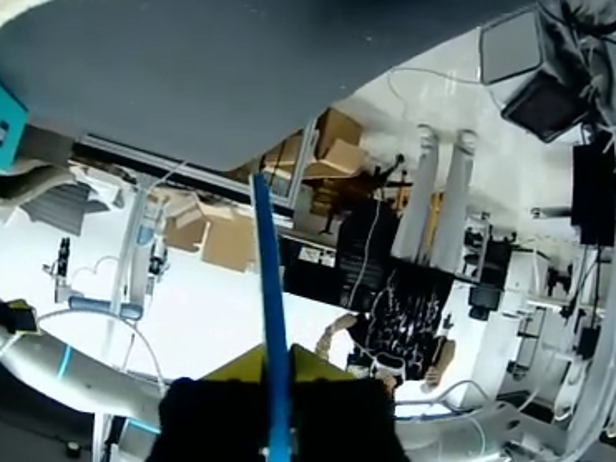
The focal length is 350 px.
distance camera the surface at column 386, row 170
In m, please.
approx. 2.653 m
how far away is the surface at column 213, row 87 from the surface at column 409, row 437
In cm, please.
approx. 54.4 cm
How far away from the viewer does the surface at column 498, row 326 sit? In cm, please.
approx. 428.2 cm
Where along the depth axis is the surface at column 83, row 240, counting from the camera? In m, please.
approx. 2.685 m
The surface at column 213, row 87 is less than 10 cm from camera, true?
no
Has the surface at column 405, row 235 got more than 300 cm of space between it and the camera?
no
